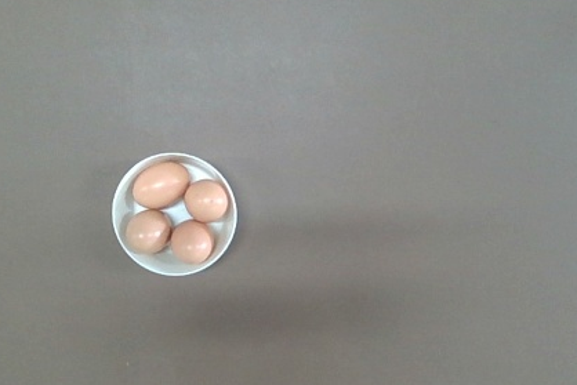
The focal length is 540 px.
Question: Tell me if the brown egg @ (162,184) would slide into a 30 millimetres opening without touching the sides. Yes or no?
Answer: No

